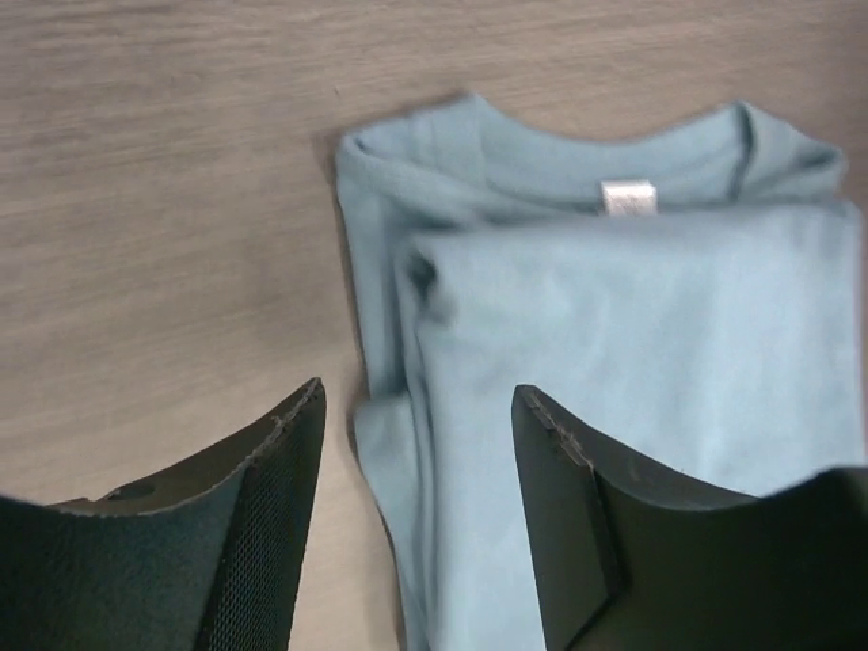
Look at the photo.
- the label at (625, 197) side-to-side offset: right: 9.1 cm
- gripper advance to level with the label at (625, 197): 11.8 cm
